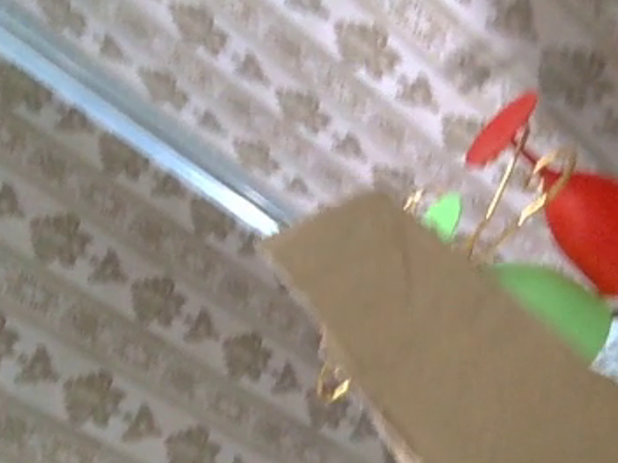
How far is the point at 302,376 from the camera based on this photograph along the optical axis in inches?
37.35

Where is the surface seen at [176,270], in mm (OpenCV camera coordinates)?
(-168, 53, 917)

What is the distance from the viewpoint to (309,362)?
958 mm

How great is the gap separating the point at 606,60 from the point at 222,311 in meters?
0.581

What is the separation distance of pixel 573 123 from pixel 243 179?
47.3 centimetres

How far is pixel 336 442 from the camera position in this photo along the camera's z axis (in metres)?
0.941

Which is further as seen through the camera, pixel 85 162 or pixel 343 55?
pixel 85 162

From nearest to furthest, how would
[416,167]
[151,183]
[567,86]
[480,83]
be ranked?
[567,86]
[480,83]
[416,167]
[151,183]

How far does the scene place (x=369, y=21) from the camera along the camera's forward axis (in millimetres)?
628

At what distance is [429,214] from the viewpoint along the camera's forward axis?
1.784 feet

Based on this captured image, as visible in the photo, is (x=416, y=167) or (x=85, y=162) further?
(x=85, y=162)

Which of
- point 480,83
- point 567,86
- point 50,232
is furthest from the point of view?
point 50,232

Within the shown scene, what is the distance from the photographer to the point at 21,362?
815mm

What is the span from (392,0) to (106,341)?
1.723 feet

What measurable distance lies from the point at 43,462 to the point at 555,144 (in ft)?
2.135

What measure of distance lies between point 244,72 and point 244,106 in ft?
0.183

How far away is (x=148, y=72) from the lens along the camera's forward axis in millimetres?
860

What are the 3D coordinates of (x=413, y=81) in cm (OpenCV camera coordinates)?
(10.0, -14.2, 65.8)

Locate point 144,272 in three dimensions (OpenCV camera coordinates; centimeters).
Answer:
(-20.3, 5.4, 89.9)

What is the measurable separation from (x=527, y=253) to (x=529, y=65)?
0.277m

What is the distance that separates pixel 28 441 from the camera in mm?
794

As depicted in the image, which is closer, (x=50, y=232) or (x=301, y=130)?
(x=301, y=130)

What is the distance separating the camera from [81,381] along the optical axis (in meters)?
0.835
